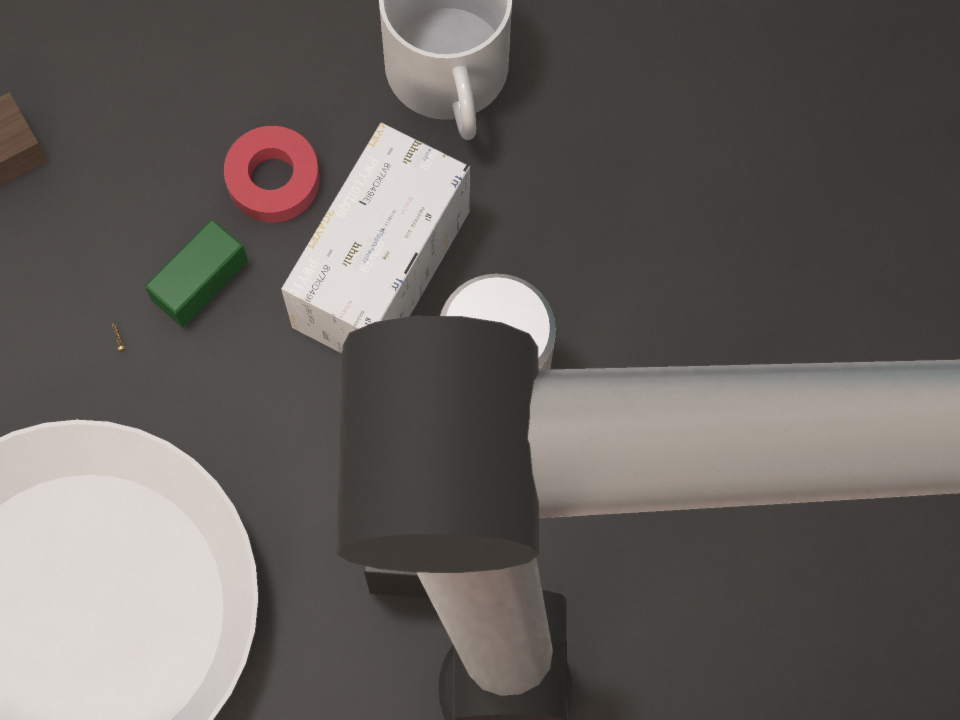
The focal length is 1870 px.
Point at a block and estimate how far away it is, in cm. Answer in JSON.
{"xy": [196, 273], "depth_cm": 126.3}
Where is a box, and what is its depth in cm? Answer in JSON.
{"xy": [378, 239], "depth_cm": 121.9}
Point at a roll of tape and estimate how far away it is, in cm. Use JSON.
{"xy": [260, 151], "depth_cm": 130.7}
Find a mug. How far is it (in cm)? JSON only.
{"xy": [446, 74], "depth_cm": 126.5}
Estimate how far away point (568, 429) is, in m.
0.602
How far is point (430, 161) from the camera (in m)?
1.235
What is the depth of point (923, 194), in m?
1.321
